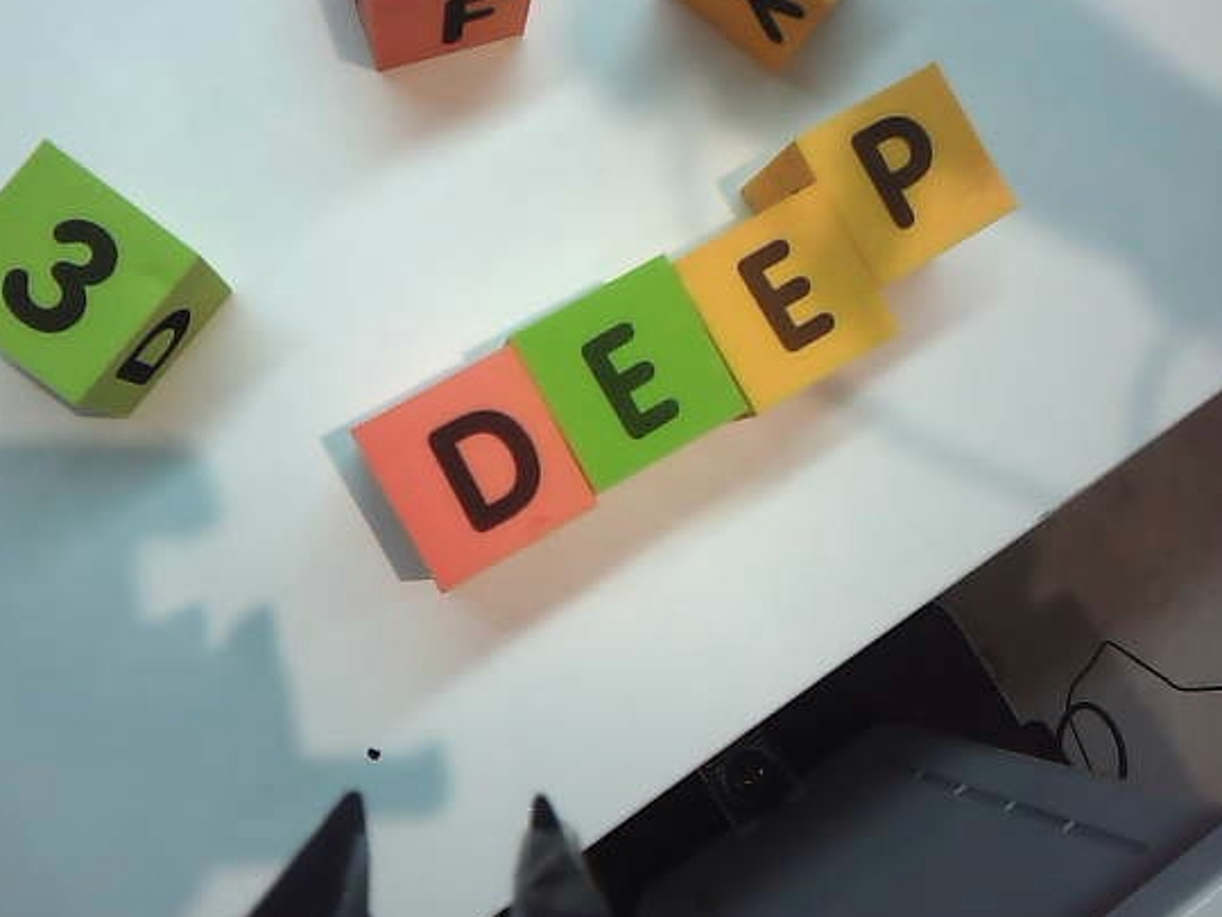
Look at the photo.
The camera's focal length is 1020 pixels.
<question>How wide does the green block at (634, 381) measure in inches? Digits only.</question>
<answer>2.0</answer>
